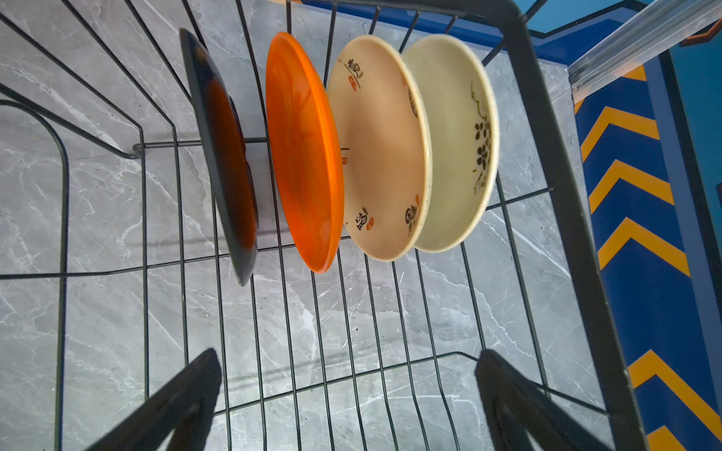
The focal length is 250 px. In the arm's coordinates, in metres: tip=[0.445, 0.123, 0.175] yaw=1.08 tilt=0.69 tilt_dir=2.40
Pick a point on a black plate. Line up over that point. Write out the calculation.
Black plate: pixel (225, 164)
Going straight down, the gripper lands at: (318, 307)
Offset right in the picture ≈ -0.055 m
Offset up in the picture ≈ 0.077 m
Picture right, in the arm's axes = (cos(yaw), sin(yaw)) = (cos(1.08), sin(1.08)) = (0.471, 0.882)
Picture up, in the arm's axes = (-sin(yaw), cos(yaw)) = (-0.882, 0.471)
Move = offset right · picture right + offset up · picture up = -0.055 · (0.471, 0.882) + 0.077 · (-0.882, 0.471) = (-0.094, -0.012) m
New position = tip + move = (0.445, 0.123) + (-0.094, -0.012) = (0.351, 0.111) m
Distance to move = √((-0.094)² + (-0.012)²) = 0.095 m
Lined up already (within 0.02 m)? 0.095 ≥ 0.02, so no
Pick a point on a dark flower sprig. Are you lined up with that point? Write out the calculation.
Dark flower sprig: pixel (482, 156)
Going straight down, the gripper lands at: (318, 307)
Offset right in the picture ≈ 0.085 m
Offset up in the picture ≈ 0.093 m
Picture right, in the arm's axes = (cos(yaw), sin(yaw)) = (cos(1.08), sin(1.08)) = (0.471, 0.882)
Picture up, in the arm's axes = (-sin(yaw), cos(yaw)) = (-0.882, 0.471)
Move = offset right · picture right + offset up · picture up = 0.085 · (0.471, 0.882) + 0.093 · (-0.882, 0.471) = (-0.042, 0.119) m
New position = tip + move = (0.445, 0.123) + (-0.042, 0.119) = (0.403, 0.242) m
Distance to move = √((-0.042)² + 0.119²) = 0.126 m
Lined up (within 0.02 m)? 0.126 ≥ 0.02, so no
